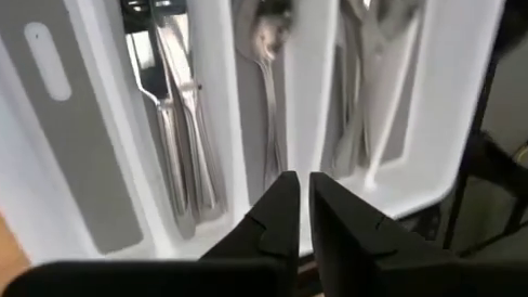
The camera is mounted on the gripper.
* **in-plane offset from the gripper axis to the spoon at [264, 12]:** left 1.3 cm, up 4.9 cm
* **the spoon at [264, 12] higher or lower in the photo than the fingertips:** higher
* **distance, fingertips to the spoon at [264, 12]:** 12.6 cm
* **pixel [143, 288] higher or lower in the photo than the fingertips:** lower
